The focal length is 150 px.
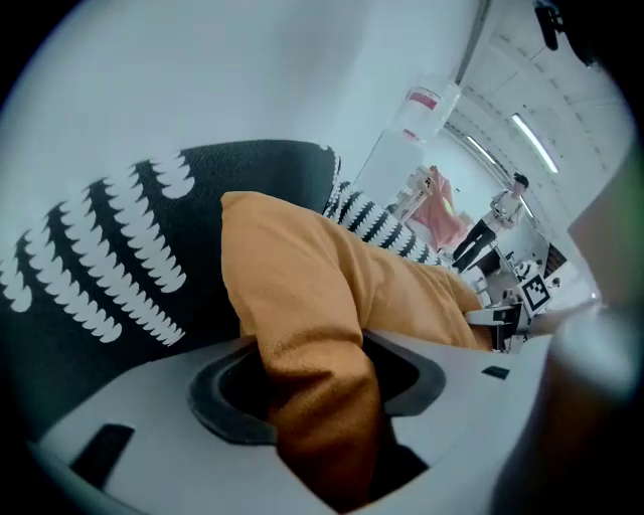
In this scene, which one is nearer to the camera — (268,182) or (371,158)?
(268,182)

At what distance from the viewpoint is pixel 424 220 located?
56.36 inches

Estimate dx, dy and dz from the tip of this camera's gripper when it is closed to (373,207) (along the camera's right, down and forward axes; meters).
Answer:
(0.187, -0.242, 0.405)

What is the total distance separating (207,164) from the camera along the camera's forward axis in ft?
0.552

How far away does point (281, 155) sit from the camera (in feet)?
0.901

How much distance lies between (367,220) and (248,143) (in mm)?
424

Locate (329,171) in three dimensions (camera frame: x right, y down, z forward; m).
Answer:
(0.030, -0.274, 0.431)

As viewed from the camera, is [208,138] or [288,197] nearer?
[208,138]

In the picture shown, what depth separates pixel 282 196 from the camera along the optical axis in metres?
0.320

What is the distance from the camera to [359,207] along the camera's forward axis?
0.513 metres

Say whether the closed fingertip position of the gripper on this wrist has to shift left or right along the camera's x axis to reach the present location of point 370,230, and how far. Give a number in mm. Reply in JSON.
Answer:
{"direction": "right", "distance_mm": 173}

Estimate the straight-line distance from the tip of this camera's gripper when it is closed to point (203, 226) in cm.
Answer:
22.8

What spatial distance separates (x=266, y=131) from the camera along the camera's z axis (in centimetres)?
24.1

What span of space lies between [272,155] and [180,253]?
0.240m

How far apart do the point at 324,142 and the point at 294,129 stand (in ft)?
0.527

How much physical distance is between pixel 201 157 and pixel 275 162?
0.470 feet

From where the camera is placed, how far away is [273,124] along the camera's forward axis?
0.786 ft

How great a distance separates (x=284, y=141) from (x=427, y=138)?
0.937 meters

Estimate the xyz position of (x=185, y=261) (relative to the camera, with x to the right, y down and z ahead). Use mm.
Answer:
(-205, 2, 188)

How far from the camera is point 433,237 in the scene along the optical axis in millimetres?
1012

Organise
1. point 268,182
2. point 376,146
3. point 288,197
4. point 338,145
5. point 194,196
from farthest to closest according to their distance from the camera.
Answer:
point 376,146
point 338,145
point 288,197
point 268,182
point 194,196

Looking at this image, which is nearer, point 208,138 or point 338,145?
point 208,138

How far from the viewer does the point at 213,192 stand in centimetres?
19.0

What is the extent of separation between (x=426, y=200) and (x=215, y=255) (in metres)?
1.816

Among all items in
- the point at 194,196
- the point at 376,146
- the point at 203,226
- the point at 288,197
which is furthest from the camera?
the point at 376,146

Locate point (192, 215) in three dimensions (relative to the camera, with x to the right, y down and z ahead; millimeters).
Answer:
(-179, -63, 174)
